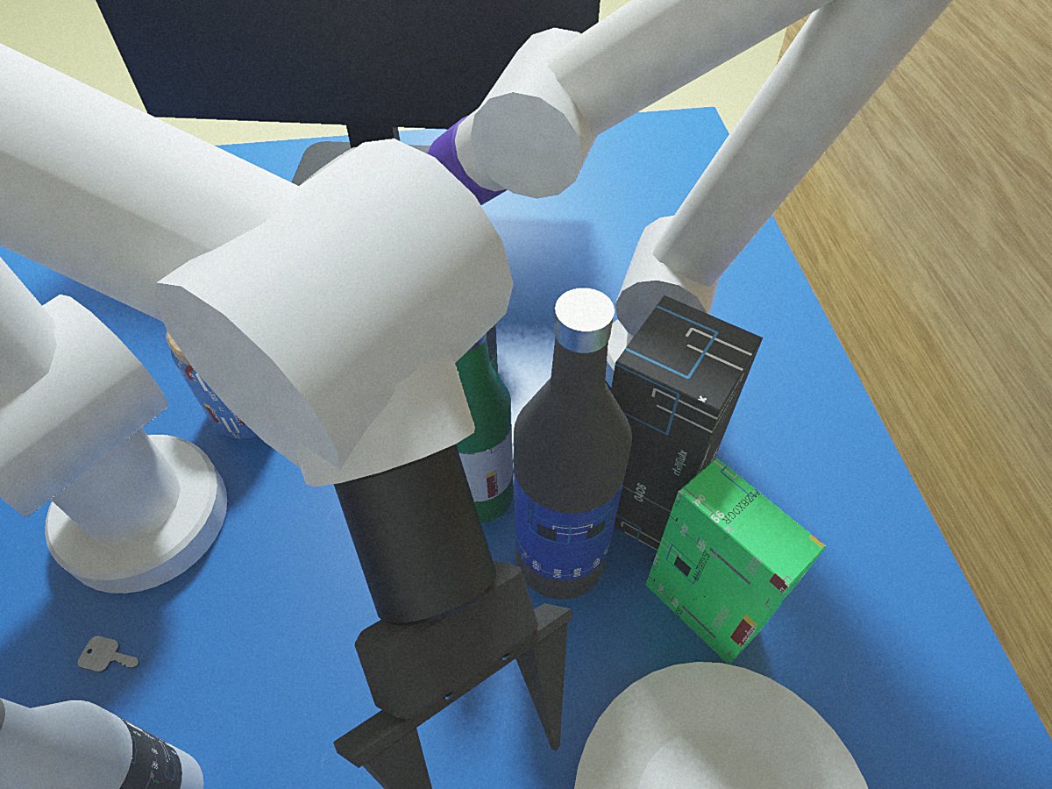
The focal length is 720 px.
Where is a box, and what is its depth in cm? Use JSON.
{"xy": [728, 559], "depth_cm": 46.6}
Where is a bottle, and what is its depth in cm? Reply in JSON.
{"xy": [570, 456], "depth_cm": 42.7}
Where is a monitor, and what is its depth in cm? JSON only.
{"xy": [329, 60], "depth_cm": 76.6}
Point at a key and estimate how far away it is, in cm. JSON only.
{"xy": [104, 655], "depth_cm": 55.5}
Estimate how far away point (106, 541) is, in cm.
57.4
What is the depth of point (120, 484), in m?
0.530
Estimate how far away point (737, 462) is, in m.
0.665
